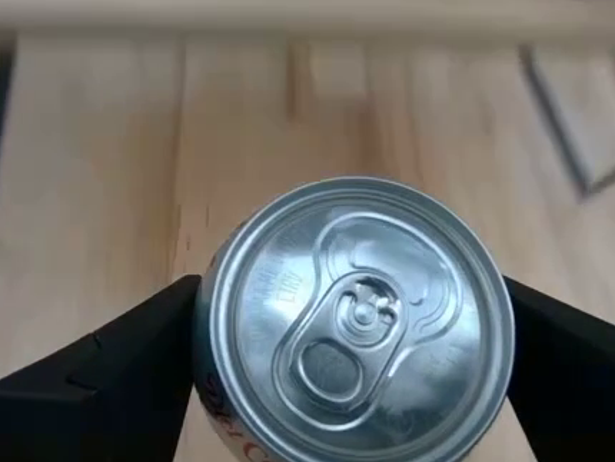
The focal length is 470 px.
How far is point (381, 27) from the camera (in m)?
0.171
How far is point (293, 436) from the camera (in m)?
0.075
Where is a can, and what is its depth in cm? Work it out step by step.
Position in the image: (355, 329)
Endpoints: (194, 323), (512, 320)
Size in the image = sqrt((512 - 194)^2 + (323 - 320)^2) = 318 px
Physical size: about 6.0 cm
Depth = focal length * physical size / size in the image = 470 * 6.0 / 318 = 8.9 cm
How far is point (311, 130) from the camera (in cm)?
32.3
